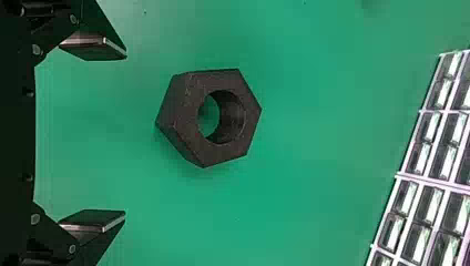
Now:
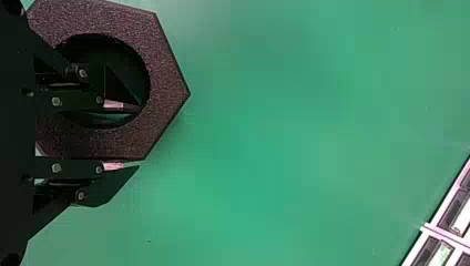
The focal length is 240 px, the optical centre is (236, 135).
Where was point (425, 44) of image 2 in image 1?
[374, 47]
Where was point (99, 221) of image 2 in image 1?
[206, 207]
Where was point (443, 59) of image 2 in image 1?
[387, 54]
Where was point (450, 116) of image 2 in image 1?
[397, 92]
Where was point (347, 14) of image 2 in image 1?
[326, 40]
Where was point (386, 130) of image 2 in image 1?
[360, 110]
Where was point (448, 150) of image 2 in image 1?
[400, 115]
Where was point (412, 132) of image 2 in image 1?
[376, 108]
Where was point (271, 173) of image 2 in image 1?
[296, 155]
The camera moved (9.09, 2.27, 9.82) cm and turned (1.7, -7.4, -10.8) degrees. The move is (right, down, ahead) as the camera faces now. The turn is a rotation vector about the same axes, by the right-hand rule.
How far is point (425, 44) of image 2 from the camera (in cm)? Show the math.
Same point in image 1: (374, 47)
Lens distortion: small
Corrected for the turn = (374, 47) rotated by (-1.7, 7.4, 10.8) degrees = (432, 80)
Parallax in y = 80 − 44 = 36 px
Pixels from centre = 80 − 135 = -55 px
Depth = (focal length × move down − pixels from centre × move ahead) / parallax = (240 × 2.27 − (-55) × 9.82) / 36 = (544.8 − (-540.1)) / 36 = 1084.9 / 36 = 30.1 cm
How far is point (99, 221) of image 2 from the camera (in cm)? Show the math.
Same point in image 1: (206, 207)
Lens distortion: small
Corrected for the turn = (206, 207) rotated by (-1.7, 7.4, 10.8) degrees = (223, 210)
Parallax in x = 223 − 99 = 124 px
Pixels from centre = 223 − 236 = -13 px
Depth = (focal length × move right − pixels from centre × move ahead) / parallax = (240 × 9.09 − (-13) × 9.82) / 124 = (2181.6 − (-127.66)) / 124 = 2309.26 / 124 = 18.6 cm
